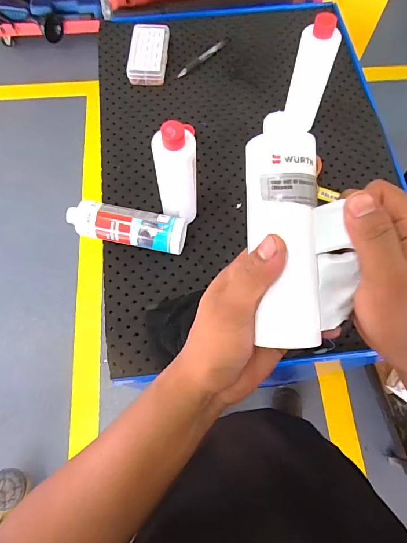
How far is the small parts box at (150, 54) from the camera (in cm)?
63.8
